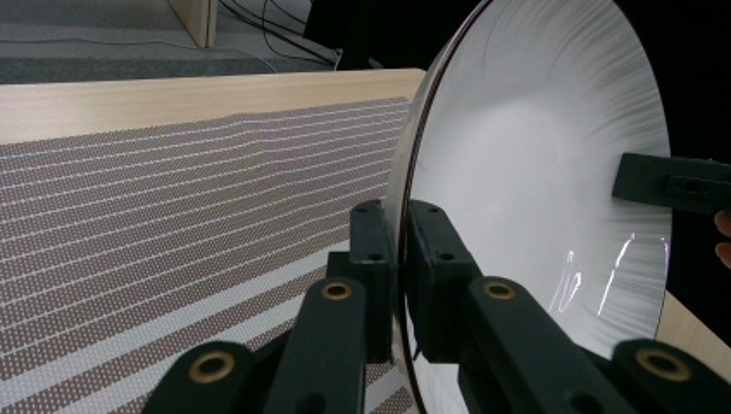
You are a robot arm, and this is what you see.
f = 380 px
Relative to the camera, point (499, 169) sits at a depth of 6.6 inches.
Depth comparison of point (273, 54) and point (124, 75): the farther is point (273, 54).
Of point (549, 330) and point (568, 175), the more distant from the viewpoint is point (568, 175).
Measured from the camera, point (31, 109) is 10.4 inches away.
